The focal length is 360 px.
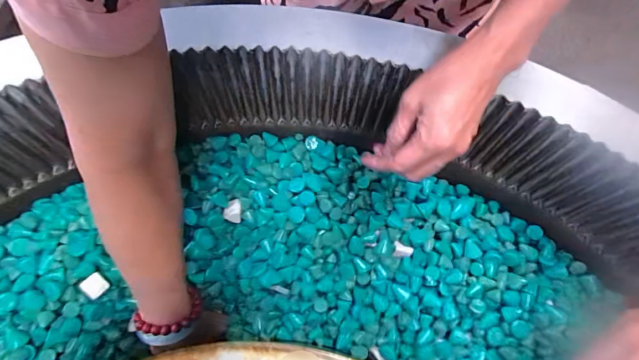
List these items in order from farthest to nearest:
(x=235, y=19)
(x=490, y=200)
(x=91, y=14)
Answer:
1. (x=490, y=200)
2. (x=235, y=19)
3. (x=91, y=14)

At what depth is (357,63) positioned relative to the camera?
365mm

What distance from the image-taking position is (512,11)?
10.57 inches

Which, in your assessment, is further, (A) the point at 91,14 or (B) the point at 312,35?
(B) the point at 312,35

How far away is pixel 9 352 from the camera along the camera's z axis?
1.198 feet

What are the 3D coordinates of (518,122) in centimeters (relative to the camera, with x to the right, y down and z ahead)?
(19.6, -5.7, 35.9)

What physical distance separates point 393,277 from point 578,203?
0.216m

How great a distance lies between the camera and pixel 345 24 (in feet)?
1.169

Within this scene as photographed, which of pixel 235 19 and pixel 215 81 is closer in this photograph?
pixel 235 19

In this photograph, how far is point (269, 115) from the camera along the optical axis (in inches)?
17.80

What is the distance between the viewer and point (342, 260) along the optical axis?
0.429 m

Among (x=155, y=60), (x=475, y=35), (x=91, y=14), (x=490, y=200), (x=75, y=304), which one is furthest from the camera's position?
(x=490, y=200)

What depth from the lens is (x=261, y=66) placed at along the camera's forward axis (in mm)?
377

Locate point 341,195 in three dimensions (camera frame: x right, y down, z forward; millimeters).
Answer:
(27, 19, 449)

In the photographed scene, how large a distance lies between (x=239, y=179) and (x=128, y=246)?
16.1cm

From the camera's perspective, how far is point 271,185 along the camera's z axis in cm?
43.5

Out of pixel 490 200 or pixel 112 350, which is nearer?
pixel 112 350

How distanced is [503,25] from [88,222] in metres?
0.452

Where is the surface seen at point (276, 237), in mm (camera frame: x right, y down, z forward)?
(-51, 68, 429)

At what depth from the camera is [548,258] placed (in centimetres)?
42.5

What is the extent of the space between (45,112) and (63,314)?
212mm

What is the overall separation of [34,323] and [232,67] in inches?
13.23

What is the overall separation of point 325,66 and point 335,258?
0.215 meters
